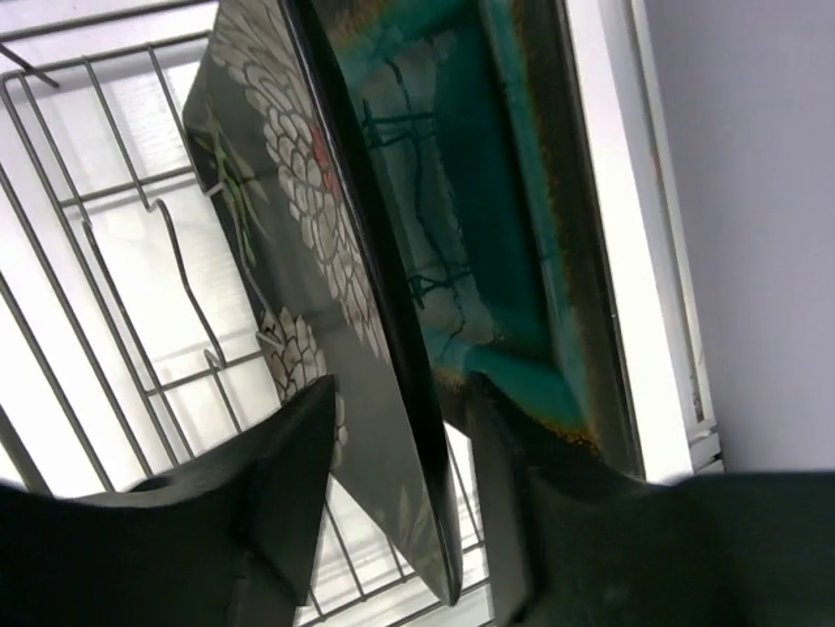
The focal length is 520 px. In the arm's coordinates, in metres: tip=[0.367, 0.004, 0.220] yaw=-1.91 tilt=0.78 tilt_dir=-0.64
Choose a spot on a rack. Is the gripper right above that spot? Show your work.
Rack: pixel (386, 593)
Spot straight below the gripper: (401, 384)
Gap right in the picture: about 0.033 m, after correcting for the viewing angle (in raw pixels, the point is left of the landing spot)
Gap up in the picture: about -0.213 m
Picture right, in the arm's axes = (cos(yaw), sin(yaw)) = (cos(-1.91), sin(-1.91)) = (-0.333, -0.943)
Picture up, in the arm's axes = (-sin(yaw), cos(yaw)) = (0.943, -0.333)
Move = gap right * picture right + gap up * picture up = 0.033 * (-0.333, -0.943) + (-0.213) * (0.943, -0.333) = (-0.212, 0.040) m
Goal = tip + move = (0.367, 0.004) + (-0.212, 0.040) = (0.155, 0.044) m
Distance to move = sqrt((-0.212)^2 + 0.040^2) = 0.216 m
Lined up (within 0.02 m)? 0.216 >= 0.02, so no
